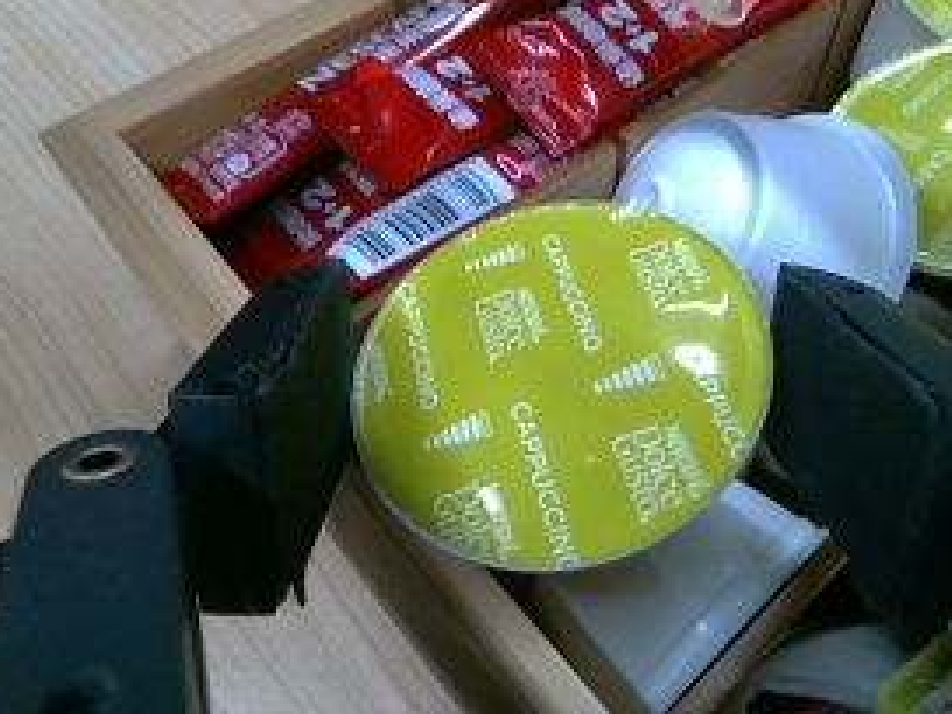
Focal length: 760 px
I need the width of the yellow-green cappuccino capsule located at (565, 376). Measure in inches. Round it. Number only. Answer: 2
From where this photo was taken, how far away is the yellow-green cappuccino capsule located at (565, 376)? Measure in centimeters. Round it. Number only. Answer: 8
